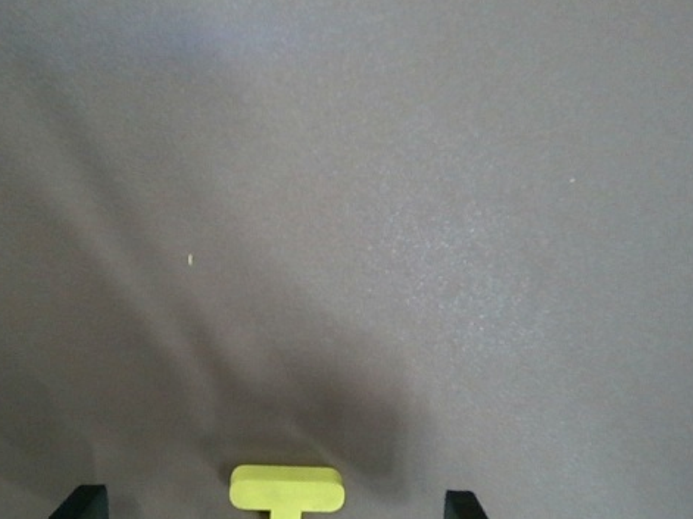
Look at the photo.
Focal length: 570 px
(1) Estimate how far the point at (633, 422) lies from the point at (168, 503) in the physical scene.
Options: 2.9 centimeters | 30.3 centimeters | 13.8 centimeters | 6.3 centimeters
Solution: 13.8 centimeters
(2) From this vantage point, how far off is the point at (633, 422)?
Options: 17.0 centimeters | 11.0 centimeters
Solution: 17.0 centimeters
(3) 30 centimeters: is the point at (570, 505) farther than that from the camera?
Options: No | Yes
Solution: No
(4) The point at (186, 441) is how far from the camera?
Options: 9.9 centimeters | 15.2 centimeters
Solution: 15.2 centimeters
(5) How far does the point at (168, 503) lie from the point of view of this shot?
Options: 8.6 centimeters | 49.0 centimeters | 15.3 centimeters | 27.4 centimeters
Solution: 15.3 centimeters
(6) How far is it from the point at (505, 6) over to the point at (495, 183)?
Options: 4.3 centimeters | 2.1 centimeters
Solution: 4.3 centimeters
